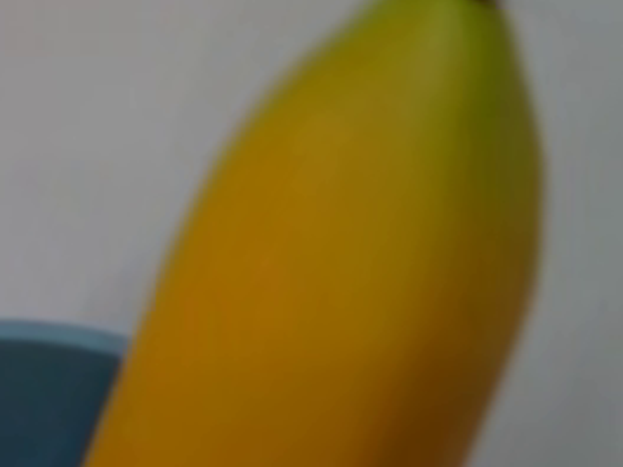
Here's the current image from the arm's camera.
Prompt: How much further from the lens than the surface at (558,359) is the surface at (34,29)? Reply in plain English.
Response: Roughly 5.5cm.

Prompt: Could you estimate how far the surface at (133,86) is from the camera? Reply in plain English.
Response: Around 30.2cm.

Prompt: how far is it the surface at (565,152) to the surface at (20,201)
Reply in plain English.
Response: ~11.1cm

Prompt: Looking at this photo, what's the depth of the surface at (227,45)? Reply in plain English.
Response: 30.1cm or so.

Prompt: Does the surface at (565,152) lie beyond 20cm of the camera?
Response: Yes

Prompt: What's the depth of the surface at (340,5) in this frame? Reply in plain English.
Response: The surface at (340,5) sits about 29.9cm away.

